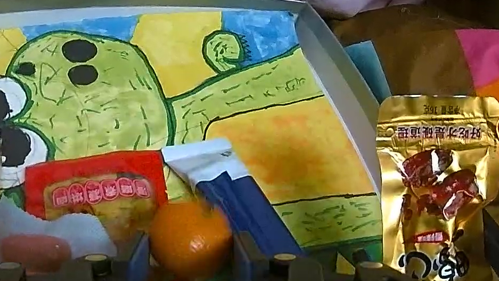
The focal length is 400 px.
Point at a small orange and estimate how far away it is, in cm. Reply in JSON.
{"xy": [191, 237], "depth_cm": 14.0}
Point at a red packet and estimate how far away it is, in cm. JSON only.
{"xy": [93, 186], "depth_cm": 20.4}
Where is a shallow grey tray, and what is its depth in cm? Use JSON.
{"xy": [341, 74], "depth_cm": 28.3}
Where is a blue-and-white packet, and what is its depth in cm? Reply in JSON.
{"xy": [237, 191], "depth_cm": 20.8}
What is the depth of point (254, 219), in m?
0.19
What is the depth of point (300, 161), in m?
0.25
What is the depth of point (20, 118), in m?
0.23
